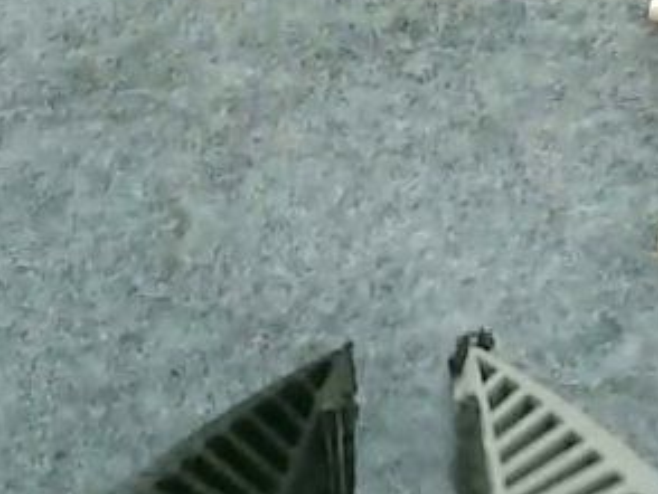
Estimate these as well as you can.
Query: Find the depth of the spot at x=509, y=150.
Result: 18.3 cm.
Query: Taking depth into account, what's the distance between the spot at x=509, y=150 and the spot at x=560, y=150?
Result: 0.9 cm.
Query: How far away does the spot at x=397, y=195 sit from the point where this was shot?
Result: 18.8 cm.
Query: Is it more than 10 cm from the camera to the spot at x=274, y=365?
Result: Yes.
Query: How far does the camera sit from the spot at x=117, y=291?
Result: 20.4 cm.
Query: What is the depth value of the spot at x=560, y=150?
Result: 17.9 cm.
